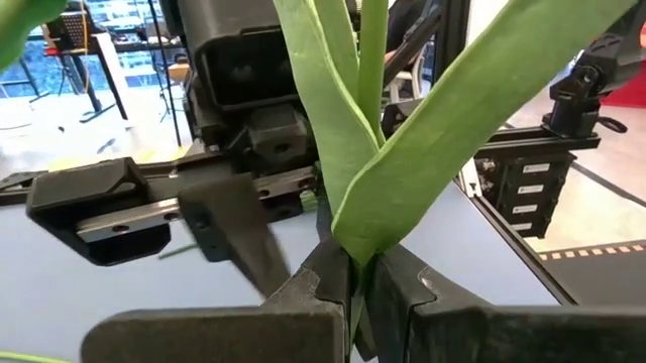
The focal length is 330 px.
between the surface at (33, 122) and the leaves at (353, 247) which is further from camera surface at (33, 122)
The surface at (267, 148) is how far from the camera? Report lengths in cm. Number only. 14.2
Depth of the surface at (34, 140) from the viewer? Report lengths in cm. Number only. 337.5
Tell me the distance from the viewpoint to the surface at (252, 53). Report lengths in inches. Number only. 4.9
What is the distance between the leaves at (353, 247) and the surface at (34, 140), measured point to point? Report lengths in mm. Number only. 4510
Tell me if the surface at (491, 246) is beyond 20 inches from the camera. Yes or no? no
